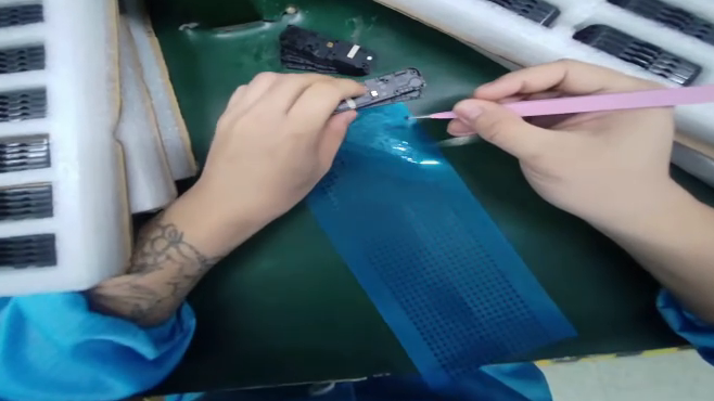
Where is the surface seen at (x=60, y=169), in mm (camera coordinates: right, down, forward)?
(-148, -20, 160)

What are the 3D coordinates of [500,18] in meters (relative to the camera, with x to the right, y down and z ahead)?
(0.081, -0.134, 0.173)

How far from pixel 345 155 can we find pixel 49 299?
0.653 ft

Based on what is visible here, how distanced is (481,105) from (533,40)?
2.60 inches

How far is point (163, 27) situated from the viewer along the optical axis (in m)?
0.22

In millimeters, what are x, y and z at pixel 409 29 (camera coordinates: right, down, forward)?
(40, -167, 228)

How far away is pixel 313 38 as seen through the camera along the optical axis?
0.21 meters

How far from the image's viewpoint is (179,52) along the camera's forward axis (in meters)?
0.23

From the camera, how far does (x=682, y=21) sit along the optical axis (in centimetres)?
18.3

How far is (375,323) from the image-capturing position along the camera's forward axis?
0.28 metres

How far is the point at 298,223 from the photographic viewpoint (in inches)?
10.29

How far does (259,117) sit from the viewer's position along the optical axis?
179 mm

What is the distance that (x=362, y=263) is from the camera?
267 mm

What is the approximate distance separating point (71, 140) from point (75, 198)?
0.04 meters

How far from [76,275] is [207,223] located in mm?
66

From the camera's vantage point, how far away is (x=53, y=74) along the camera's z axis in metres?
0.15

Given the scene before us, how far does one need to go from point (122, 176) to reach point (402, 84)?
0.630 ft
